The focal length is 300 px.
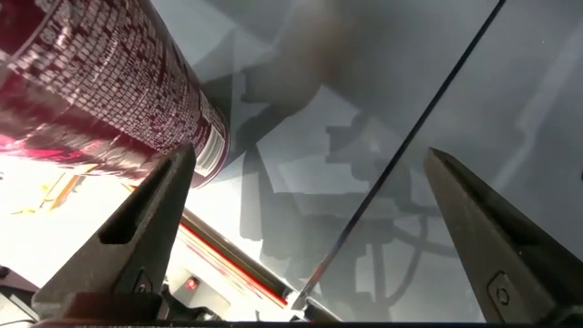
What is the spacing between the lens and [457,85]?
0.221 meters

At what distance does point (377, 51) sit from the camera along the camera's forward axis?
0.732ft

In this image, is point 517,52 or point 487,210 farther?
point 517,52

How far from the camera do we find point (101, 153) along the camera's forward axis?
0.097 meters

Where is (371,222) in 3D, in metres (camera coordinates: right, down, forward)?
(0.053, 0.039, 0.196)

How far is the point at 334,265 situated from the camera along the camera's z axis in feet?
0.618

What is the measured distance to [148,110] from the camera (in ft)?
0.329

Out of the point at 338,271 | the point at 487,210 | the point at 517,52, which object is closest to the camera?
the point at 487,210

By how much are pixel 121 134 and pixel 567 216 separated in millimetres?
271

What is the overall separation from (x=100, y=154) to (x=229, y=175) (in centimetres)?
10.4

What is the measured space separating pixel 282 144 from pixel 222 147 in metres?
0.041

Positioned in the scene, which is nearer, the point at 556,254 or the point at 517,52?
the point at 556,254

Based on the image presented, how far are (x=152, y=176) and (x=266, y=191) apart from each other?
105mm

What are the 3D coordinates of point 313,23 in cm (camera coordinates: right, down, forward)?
(1.8, -10.6, 22.6)

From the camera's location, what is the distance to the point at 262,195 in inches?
7.73

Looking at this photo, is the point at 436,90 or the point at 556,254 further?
the point at 436,90

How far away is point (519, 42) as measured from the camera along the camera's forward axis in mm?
231

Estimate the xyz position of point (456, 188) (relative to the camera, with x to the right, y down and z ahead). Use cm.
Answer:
(5.4, 0.8, 9.6)

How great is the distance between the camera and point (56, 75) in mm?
68

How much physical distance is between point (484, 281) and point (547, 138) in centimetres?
19.2

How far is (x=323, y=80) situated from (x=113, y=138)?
0.508 feet

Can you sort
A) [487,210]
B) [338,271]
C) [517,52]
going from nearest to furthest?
1. [487,210]
2. [338,271]
3. [517,52]

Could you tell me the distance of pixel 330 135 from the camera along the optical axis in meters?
0.208
